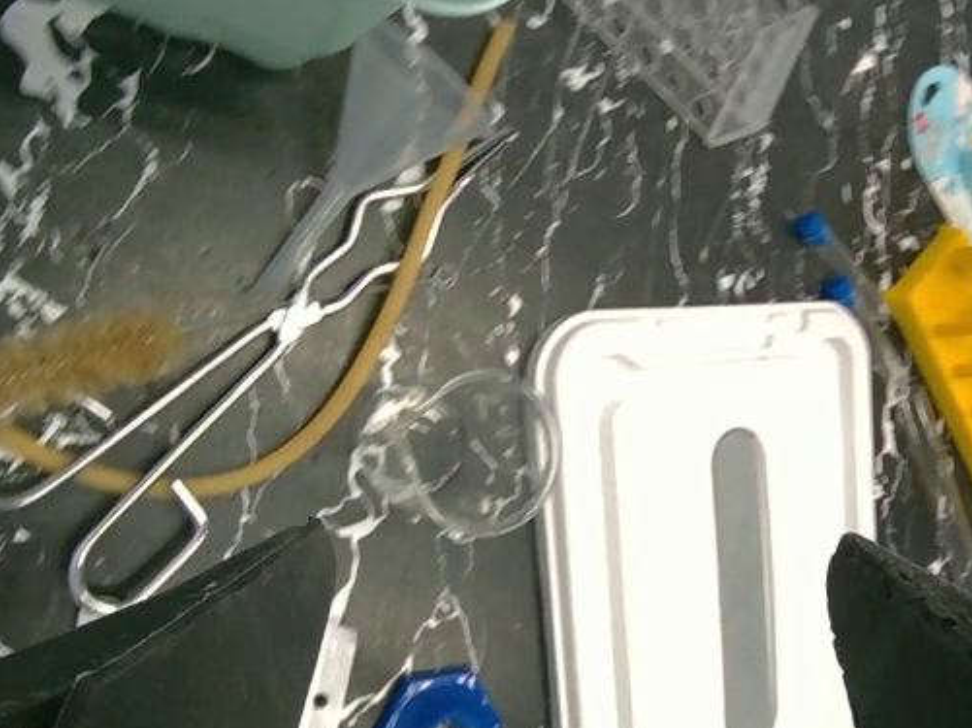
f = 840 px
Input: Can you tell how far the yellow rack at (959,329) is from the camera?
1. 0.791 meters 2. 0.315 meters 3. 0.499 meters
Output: 3
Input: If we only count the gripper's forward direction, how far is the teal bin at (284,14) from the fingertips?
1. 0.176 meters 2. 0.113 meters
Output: 1
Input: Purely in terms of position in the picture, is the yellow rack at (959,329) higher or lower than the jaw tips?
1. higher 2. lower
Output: 1
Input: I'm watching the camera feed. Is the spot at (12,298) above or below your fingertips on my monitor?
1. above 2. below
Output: 1
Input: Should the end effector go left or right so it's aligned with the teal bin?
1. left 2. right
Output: 1
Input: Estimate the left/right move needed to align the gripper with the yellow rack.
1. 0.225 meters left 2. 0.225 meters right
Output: 2
